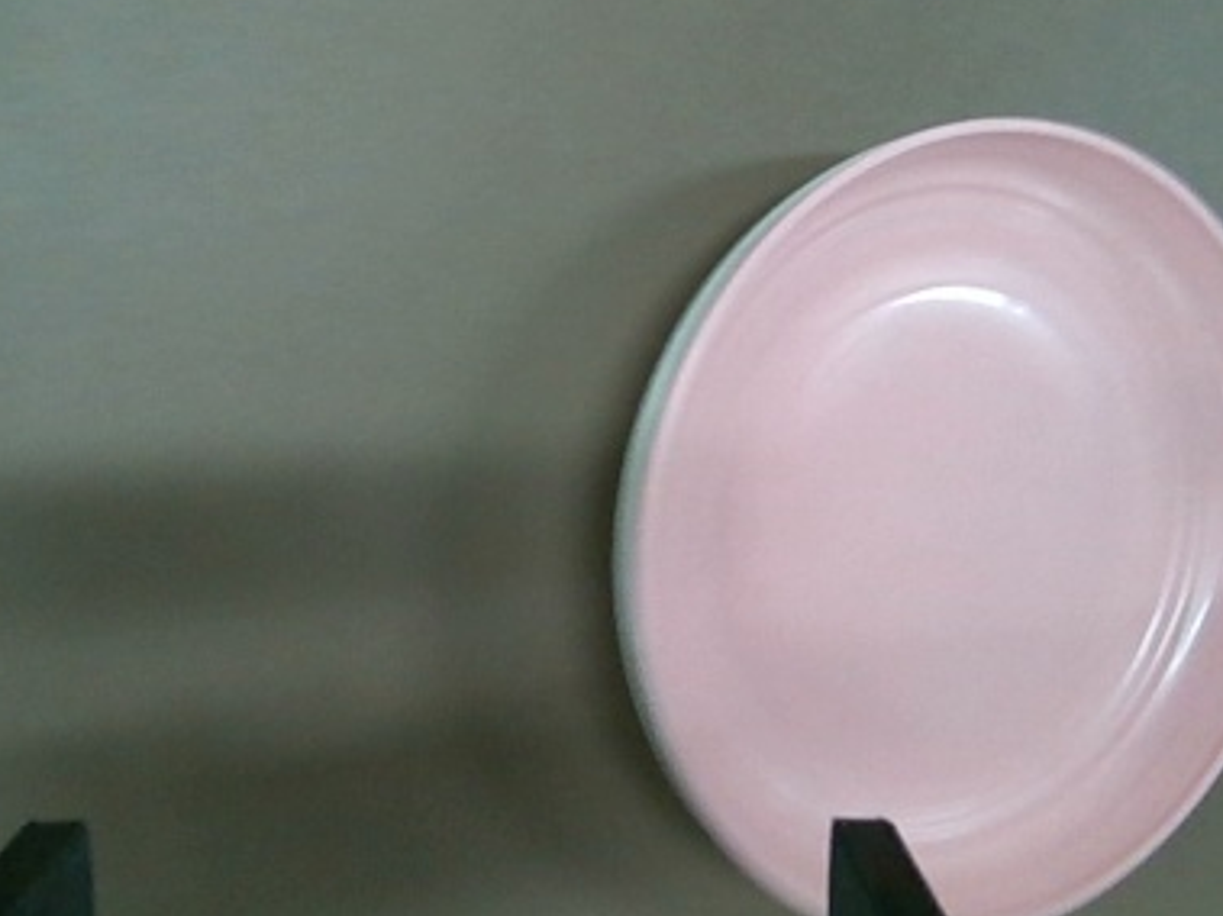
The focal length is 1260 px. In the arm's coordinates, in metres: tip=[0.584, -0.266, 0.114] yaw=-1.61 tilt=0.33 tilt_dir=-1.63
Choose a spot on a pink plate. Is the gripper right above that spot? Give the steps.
Pink plate: pixel (966, 491)
Going straight down, the gripper lands at: (323, 613)
Offset right in the image ≈ 0.165 m
Offset up in the image ≈ 0.015 m
Image right, in the arm's axes = (cos(yaw), sin(yaw)) = (cos(-1.61), sin(-1.61)) = (-0.039, -0.999)
Image up, in the arm's axes = (-sin(yaw), cos(yaw)) = (0.999, -0.039)
Move = offset right × image right + offset up × image up = 0.165 × (-0.039, -0.999) + 0.015 × (0.999, -0.039) = (0.009, -0.165) m
New position = tip + move = (0.584, -0.266) + (0.009, -0.165) = (0.593, -0.431) m
Length of the move = √(0.009² + (-0.165)²) = 0.165 m
Lined up (within 0.02 m)? 0.165 ≥ 0.02, so no
